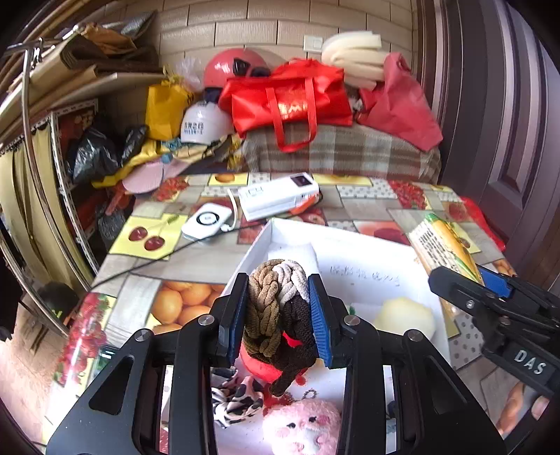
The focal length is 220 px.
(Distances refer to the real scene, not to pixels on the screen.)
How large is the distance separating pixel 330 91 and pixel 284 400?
2.278ft

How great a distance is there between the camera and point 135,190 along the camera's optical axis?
2.130 ft

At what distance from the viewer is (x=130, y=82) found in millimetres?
520

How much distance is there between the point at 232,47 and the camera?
0.664m

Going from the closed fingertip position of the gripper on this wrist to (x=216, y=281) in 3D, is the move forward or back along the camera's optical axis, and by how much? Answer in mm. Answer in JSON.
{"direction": "forward", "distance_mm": 140}

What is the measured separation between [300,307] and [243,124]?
0.600 m

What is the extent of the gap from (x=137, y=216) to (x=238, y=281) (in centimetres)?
36.8

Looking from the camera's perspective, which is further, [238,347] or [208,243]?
[208,243]

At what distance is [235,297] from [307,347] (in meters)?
0.045

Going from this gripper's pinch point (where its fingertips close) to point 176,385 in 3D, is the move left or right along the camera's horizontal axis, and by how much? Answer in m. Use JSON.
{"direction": "left", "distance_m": 0.028}

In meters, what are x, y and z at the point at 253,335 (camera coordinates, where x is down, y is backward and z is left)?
(0.052, -0.096, 0.011)

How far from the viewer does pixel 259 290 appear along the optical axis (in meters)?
0.105

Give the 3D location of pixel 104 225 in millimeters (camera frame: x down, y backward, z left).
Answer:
(-14, -686, 720)

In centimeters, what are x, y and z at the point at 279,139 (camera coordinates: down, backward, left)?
(-26.1, -59.2, -0.7)

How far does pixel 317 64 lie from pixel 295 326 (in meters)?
0.759

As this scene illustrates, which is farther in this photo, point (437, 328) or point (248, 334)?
point (437, 328)

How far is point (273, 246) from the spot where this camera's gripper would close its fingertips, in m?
0.194

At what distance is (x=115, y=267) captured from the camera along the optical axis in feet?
0.856

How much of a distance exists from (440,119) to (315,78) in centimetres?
54.0

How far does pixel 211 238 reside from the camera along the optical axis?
0.337m

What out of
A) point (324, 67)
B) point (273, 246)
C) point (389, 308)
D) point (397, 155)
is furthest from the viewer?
point (397, 155)

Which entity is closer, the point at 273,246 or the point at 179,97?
the point at 273,246

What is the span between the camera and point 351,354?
2.40 inches

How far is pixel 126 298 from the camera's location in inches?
8.78

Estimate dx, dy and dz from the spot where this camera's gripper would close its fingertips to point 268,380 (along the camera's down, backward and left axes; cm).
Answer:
(9.0, -1.7, 0.7)

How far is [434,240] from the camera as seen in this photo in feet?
0.371

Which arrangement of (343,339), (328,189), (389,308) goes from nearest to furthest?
(343,339), (389,308), (328,189)
